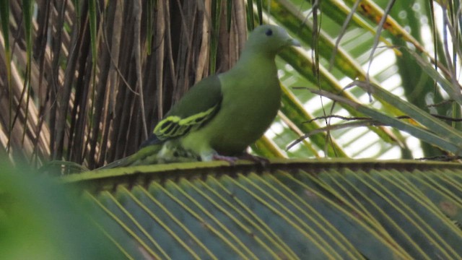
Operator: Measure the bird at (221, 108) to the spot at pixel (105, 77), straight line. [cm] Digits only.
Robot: 15.6
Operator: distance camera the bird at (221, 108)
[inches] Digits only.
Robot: 51.2
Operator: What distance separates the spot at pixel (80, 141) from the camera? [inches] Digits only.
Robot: 53.9
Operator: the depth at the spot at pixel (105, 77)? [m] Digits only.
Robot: 1.372
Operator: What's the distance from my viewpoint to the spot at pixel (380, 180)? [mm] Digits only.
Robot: 1201
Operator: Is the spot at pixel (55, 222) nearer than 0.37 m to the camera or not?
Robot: No.
